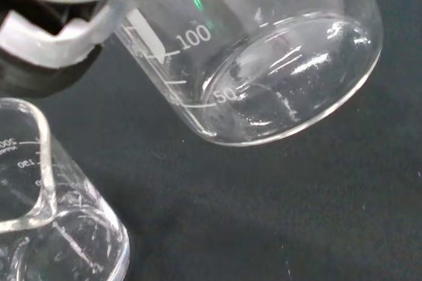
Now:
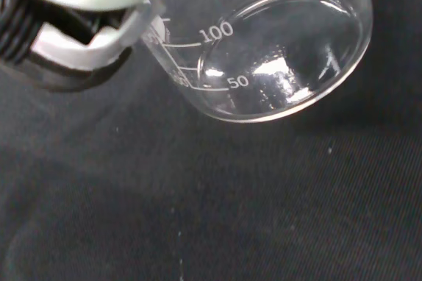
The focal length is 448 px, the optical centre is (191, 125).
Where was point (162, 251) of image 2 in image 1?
[271, 258]
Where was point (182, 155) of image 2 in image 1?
[272, 200]
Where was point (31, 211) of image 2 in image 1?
[169, 227]
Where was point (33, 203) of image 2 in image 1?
[169, 222]
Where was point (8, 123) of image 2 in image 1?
[128, 163]
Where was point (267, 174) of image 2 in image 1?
[329, 217]
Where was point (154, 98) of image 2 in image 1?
[243, 159]
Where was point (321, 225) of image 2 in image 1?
[364, 248]
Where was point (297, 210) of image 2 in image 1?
[350, 239]
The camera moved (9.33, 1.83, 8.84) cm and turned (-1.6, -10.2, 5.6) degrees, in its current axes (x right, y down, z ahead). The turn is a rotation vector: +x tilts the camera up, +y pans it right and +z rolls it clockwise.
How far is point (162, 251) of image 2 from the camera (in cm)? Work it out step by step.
Same point in image 1: (271, 258)
Lens distortion: small
With the camera's turn undone = (271, 258) rotated by (1.6, 10.2, -5.6) degrees = (369, 238)
Shift in x = 369 - 162 = 207 px
Pixels from centre = 369 - 191 = 178 px
Depth = (focal length · move right - pixels from centre · move ahead) / shift = (448 · 9.33 - 178 · 8.84) / 207 = (4179.84 - 1573.52) / 207 = 2606.32 / 207 = 12.6 cm
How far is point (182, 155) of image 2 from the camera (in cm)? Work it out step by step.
Same point in image 1: (272, 200)
Lens distortion: small
With the camera's turn undone = (272, 200) rotated by (1.6, 10.2, -5.6) degrees = (364, 178)
Shift in x = 364 - 182 = 182 px
Pixels from centre = 364 - 191 = 173 px
Depth = (focal length · move right - pixels from centre · move ahead) / shift = (448 · 9.33 - 173 · 8.84) / 182 = (4179.84 - 1529.32) / 182 = 2650.52 / 182 = 14.6 cm
